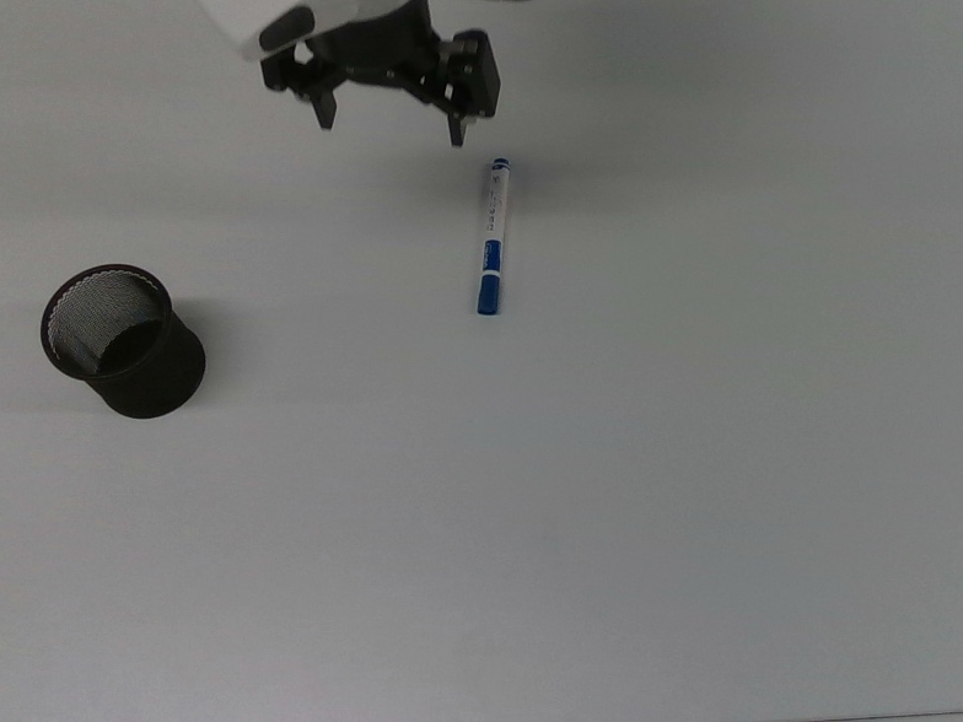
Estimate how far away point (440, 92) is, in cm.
70.9
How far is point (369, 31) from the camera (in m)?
0.618
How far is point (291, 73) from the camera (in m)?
0.723
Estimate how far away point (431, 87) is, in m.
0.711
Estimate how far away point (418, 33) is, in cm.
64.9
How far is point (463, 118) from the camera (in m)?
0.739
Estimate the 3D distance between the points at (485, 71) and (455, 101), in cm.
3.4
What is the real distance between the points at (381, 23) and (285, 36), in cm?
5.9
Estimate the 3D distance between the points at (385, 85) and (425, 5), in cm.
8.0
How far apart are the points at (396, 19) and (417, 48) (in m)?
0.038
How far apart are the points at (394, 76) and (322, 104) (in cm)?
8.7
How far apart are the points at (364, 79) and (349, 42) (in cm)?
7.8
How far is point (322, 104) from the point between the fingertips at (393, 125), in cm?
5.2
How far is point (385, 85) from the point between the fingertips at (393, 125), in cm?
6.6
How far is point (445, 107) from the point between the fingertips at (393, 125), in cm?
6.7
